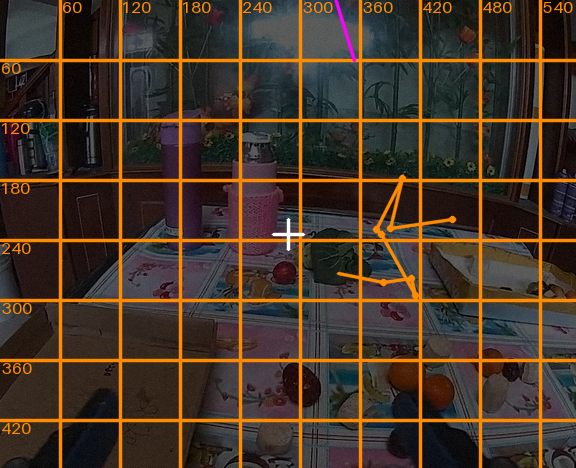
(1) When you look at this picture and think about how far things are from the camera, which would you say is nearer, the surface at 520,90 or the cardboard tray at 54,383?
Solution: The cardboard tray at 54,383.
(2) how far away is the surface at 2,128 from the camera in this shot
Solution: 1.27 m.
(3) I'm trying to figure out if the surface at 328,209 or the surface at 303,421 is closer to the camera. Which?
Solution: The surface at 303,421.
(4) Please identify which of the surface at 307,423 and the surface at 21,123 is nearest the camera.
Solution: The surface at 307,423.
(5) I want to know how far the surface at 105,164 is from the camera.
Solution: 1.39 m.
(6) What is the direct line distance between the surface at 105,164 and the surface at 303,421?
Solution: 1.48 m.
